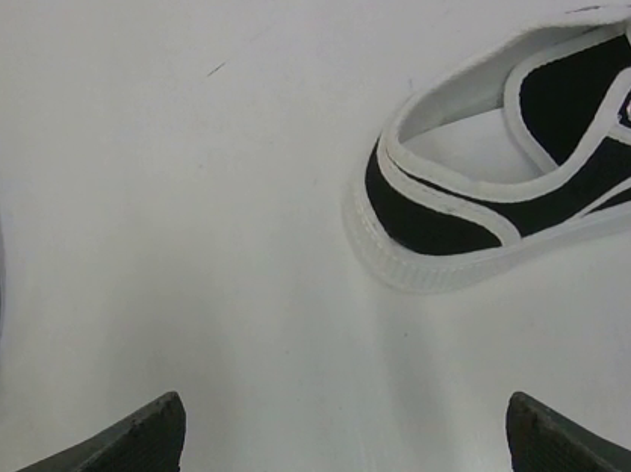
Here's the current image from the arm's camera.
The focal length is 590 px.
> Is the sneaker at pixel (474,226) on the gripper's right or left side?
right
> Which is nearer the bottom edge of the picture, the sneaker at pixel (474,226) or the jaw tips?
the jaw tips
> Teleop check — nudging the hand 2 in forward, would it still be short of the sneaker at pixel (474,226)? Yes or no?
yes
